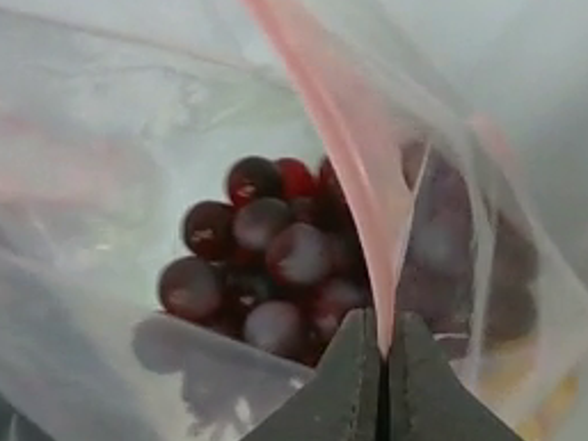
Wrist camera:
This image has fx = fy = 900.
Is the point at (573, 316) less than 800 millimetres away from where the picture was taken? Yep.
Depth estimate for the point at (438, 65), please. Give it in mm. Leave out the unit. 442
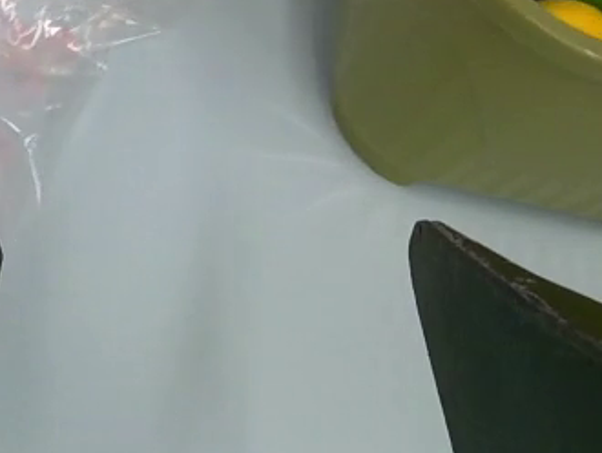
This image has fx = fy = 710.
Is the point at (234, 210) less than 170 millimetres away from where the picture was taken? Nope.
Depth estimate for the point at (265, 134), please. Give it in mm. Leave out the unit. 383
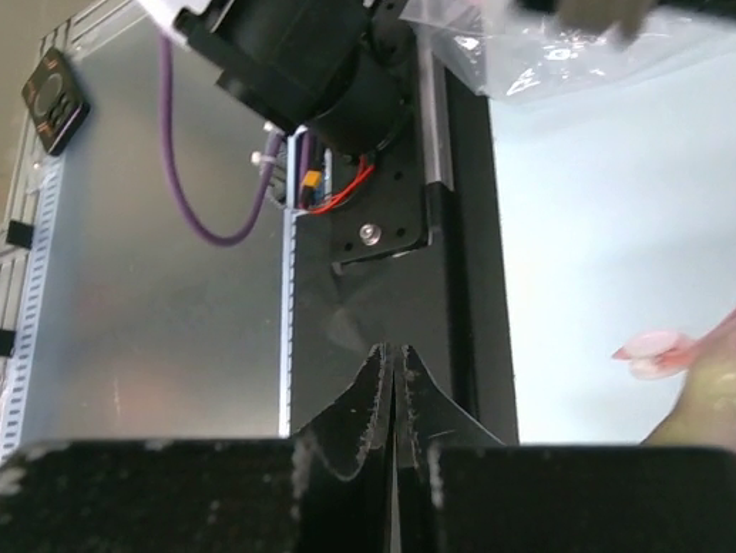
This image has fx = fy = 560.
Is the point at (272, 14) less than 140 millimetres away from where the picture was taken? Nope.
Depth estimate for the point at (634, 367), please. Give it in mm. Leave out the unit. 265
